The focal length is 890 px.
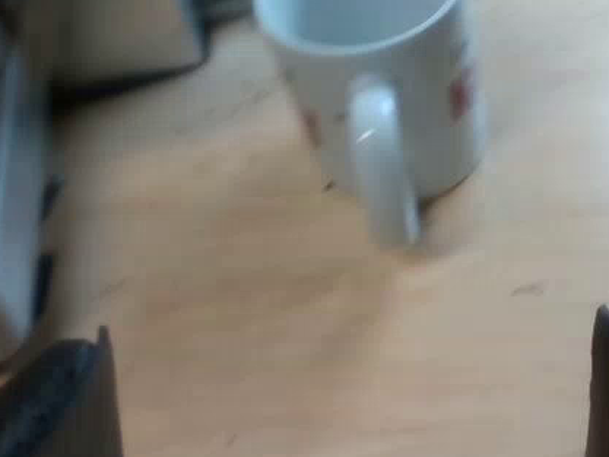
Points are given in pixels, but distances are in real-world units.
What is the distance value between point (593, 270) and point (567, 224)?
24 millimetres

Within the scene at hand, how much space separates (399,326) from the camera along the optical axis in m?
0.344

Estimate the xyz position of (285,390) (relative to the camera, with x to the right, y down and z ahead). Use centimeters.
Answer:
(-0.7, 6.2, 34.0)

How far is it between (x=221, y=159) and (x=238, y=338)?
0.323ft

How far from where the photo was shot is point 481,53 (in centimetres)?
42.2

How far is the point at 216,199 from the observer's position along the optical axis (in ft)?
1.335

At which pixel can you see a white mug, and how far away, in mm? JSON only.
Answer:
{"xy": [377, 51], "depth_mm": 306}

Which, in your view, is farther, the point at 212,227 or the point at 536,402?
the point at 212,227

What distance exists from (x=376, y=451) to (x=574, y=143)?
0.158 metres

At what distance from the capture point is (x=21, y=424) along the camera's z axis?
86 millimetres

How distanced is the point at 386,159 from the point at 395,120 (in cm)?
1.5

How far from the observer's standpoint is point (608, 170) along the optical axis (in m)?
0.364

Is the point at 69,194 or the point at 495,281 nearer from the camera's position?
the point at 495,281

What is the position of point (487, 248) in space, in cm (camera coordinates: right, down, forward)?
(7.3, 0.8, 35.5)

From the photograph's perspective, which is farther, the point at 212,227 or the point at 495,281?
the point at 212,227

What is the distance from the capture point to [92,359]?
0.334 feet

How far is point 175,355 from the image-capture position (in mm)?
362

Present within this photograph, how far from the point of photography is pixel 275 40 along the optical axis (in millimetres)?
325
